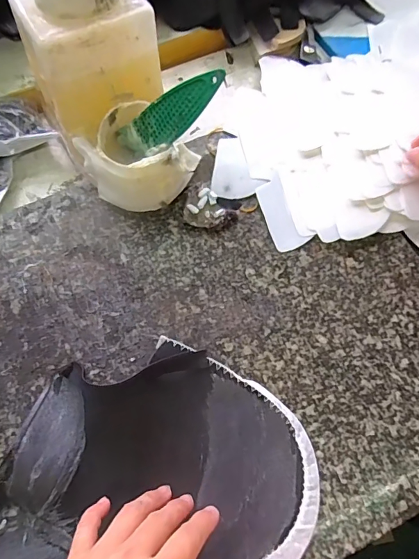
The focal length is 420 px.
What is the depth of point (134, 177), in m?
0.35
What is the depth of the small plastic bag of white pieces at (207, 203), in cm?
39.7
